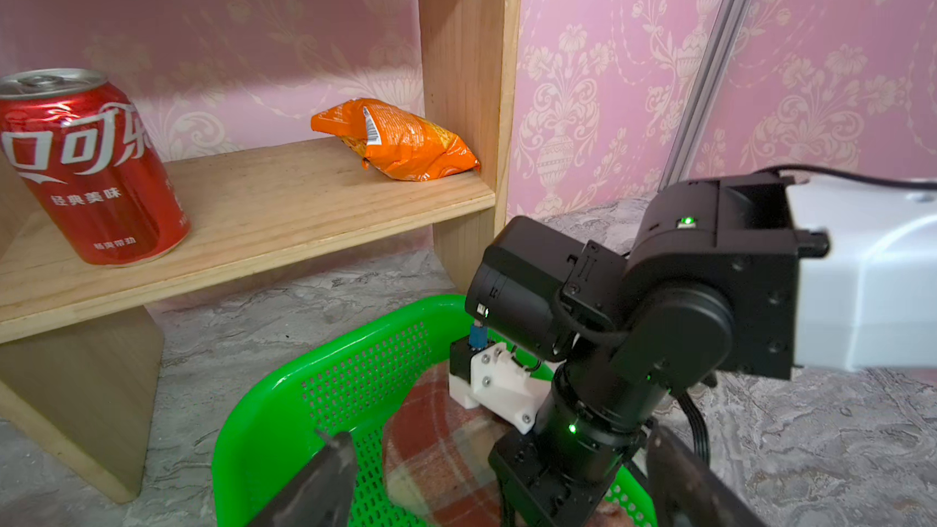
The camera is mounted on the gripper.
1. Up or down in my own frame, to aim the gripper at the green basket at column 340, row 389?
down
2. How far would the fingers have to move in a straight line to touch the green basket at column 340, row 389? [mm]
323
